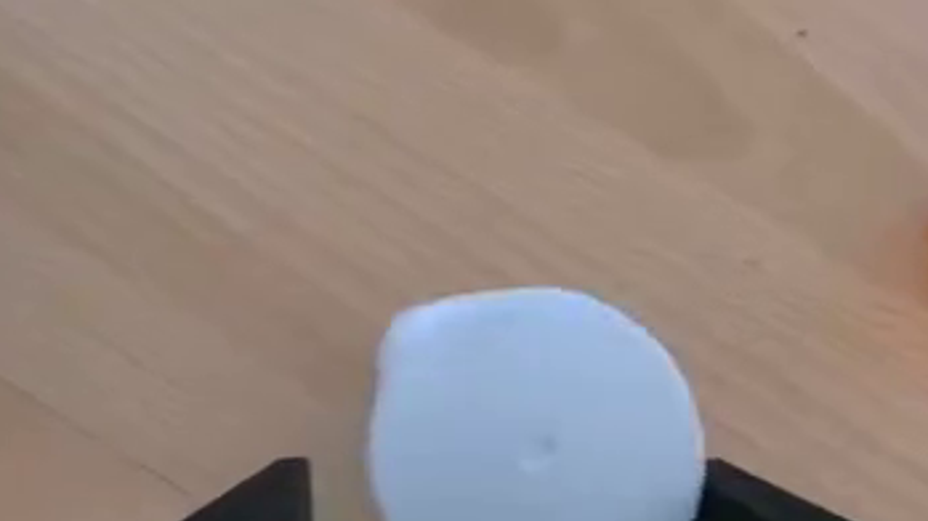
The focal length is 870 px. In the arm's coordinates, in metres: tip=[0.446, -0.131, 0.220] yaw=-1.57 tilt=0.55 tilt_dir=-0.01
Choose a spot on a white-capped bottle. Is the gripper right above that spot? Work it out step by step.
White-capped bottle: pixel (535, 461)
Where the gripper would land: (509, 488)
Offset right in the image ~ 0.002 m
Offset up in the image ~ 0.003 m
Image right, in the arm's axes = (cos(yaw), sin(yaw)) = (cos(-1.57), sin(-1.57)) = (0.001, -1.000)
Image up, in the arm's axes = (-sin(yaw), cos(yaw)) = (1.000, 0.001)
Move = offset right * image right + offset up * image up = 0.002 * (0.001, -1.000) + 0.003 * (1.000, 0.001) = (0.003, -0.002) m
Goal = tip + move = (0.446, -0.131) + (0.003, -0.002) = (0.449, -0.133) m
Distance to move = sqrt(0.003**2 + (-0.002)**2) = 0.004 m
Lined up (within 0.02 m)? 0.004 < 0.02, so yes
